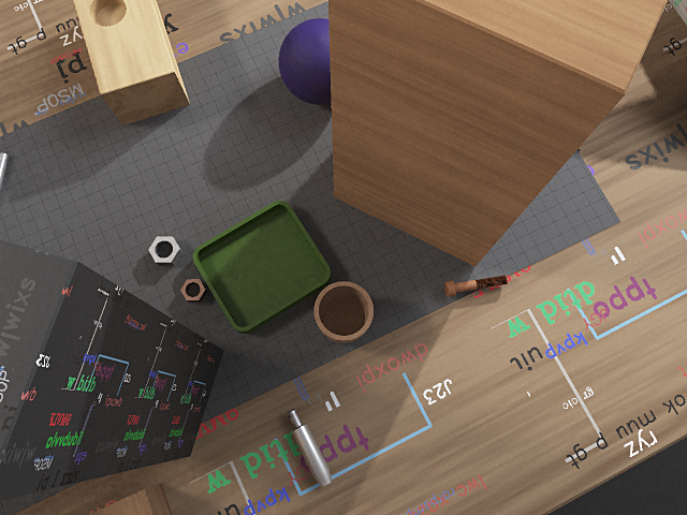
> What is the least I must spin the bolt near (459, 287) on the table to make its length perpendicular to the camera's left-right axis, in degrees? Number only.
79
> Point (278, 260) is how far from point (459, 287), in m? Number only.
0.110
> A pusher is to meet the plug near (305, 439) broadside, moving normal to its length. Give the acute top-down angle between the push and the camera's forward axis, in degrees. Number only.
62
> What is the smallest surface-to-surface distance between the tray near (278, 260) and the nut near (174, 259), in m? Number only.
0.010
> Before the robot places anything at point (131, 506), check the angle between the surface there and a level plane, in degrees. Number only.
0
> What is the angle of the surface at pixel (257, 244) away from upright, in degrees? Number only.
90
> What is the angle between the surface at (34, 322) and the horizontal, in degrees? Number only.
0
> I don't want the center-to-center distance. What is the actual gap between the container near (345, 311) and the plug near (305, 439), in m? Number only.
0.044
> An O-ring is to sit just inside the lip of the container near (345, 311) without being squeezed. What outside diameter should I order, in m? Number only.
0.028
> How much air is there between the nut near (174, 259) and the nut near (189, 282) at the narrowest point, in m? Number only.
0.014
